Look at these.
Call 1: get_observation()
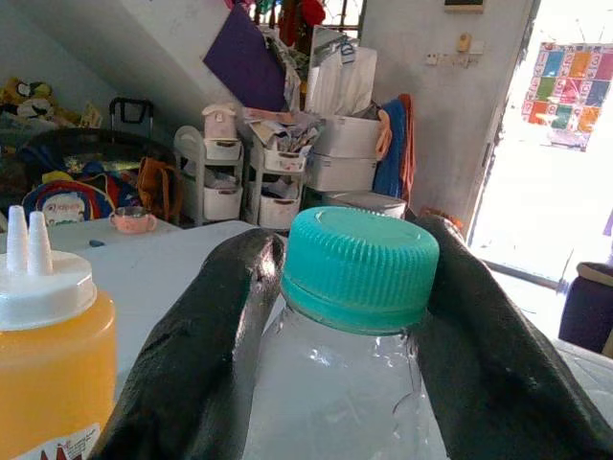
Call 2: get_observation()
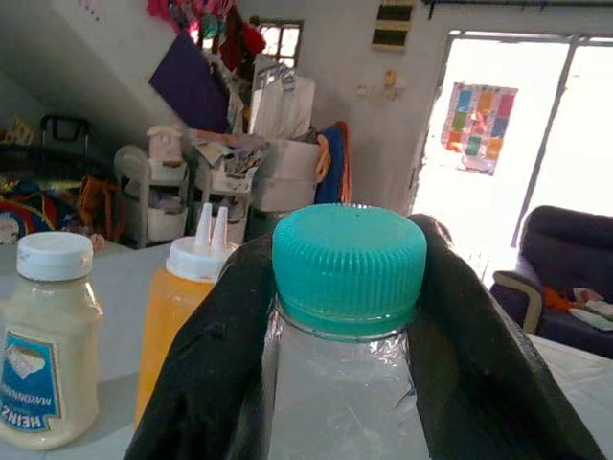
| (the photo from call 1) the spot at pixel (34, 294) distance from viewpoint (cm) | 12.8 |
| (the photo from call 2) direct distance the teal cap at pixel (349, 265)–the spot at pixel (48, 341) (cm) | 24.8 |
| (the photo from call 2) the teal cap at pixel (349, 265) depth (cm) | 6.4 |
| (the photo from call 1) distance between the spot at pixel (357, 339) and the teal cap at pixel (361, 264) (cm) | 1.7 |
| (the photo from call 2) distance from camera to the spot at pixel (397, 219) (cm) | 7.9 |
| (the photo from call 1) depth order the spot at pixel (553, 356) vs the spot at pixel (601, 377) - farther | spot at pixel (601, 377) |
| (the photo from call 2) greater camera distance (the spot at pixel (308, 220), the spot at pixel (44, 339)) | spot at pixel (44, 339) |
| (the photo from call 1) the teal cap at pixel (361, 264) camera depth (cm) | 6.7 |
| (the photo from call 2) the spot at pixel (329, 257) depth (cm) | 6.5 |
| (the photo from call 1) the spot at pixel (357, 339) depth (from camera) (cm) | 7.5 |
